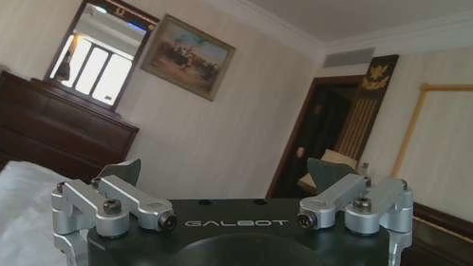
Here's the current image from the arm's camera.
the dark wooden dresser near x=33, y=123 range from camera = 2964 millimetres
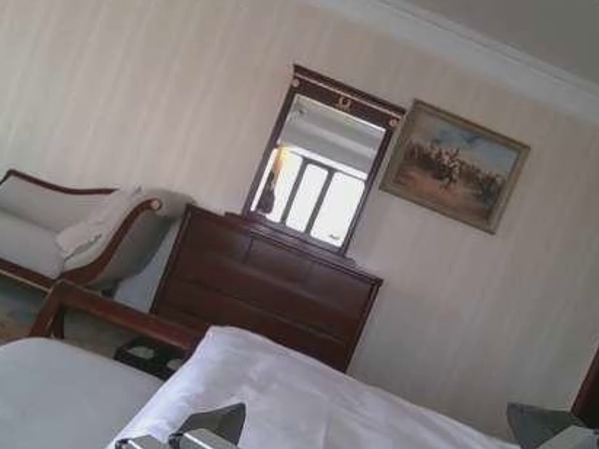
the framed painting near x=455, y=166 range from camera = 3671 millimetres
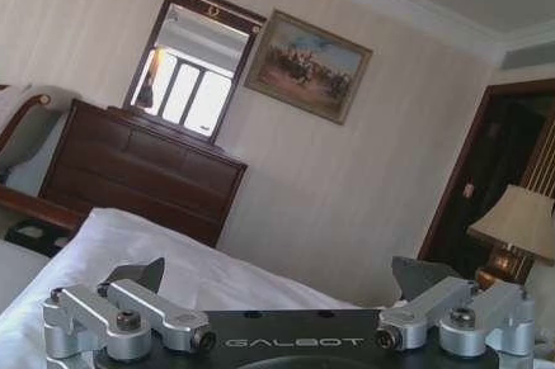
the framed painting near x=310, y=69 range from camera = 3725 millimetres
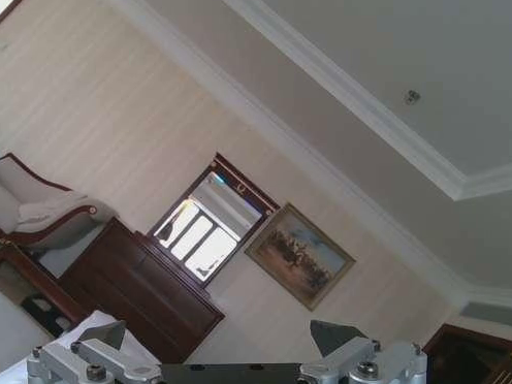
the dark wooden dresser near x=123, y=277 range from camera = 3174 millimetres
